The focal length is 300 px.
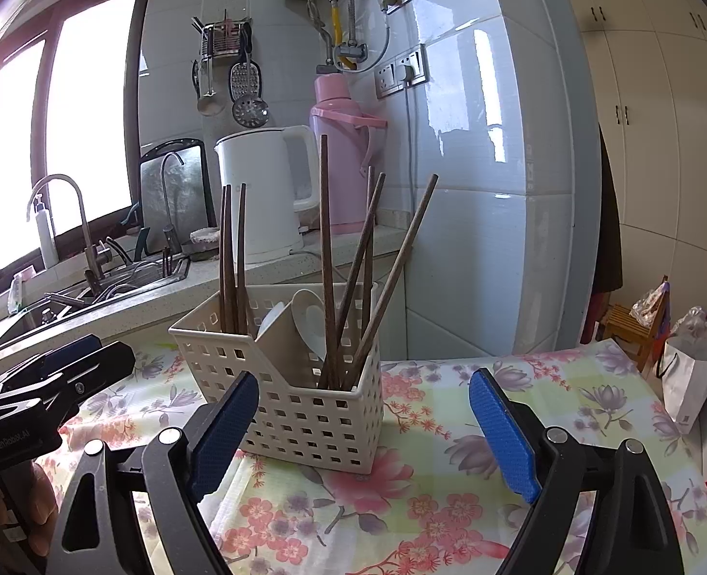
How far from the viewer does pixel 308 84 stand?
77.4 cm

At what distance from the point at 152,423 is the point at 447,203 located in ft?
1.95

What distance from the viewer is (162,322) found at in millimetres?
466

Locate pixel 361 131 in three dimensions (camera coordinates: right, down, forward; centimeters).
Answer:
(1.6, -35.3, 61.0)

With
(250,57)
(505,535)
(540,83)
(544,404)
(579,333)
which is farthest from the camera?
(250,57)

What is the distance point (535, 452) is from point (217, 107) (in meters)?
0.94

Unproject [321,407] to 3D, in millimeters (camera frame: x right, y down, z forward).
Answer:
(-22, 80, 189)

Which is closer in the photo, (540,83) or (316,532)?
(316,532)

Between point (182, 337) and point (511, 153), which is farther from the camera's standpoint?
point (511, 153)

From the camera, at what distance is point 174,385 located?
35.9 cm

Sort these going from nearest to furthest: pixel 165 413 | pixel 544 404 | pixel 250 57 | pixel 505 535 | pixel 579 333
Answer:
1. pixel 505 535
2. pixel 544 404
3. pixel 165 413
4. pixel 579 333
5. pixel 250 57

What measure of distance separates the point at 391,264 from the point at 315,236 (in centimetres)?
19.3

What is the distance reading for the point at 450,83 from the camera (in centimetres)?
41.7

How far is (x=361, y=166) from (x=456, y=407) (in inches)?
21.43

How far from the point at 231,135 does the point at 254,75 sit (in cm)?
43.0

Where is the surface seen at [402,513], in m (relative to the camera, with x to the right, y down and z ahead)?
(0.037, 0.176, 0.182)

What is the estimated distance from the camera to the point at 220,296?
10.00 inches

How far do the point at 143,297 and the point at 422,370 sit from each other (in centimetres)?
48.8

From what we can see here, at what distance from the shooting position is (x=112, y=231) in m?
0.84

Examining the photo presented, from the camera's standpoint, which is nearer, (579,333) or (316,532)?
(316,532)

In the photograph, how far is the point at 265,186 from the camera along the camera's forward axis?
0.51m

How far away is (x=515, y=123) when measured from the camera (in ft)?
1.13

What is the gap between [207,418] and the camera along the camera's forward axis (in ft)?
0.25
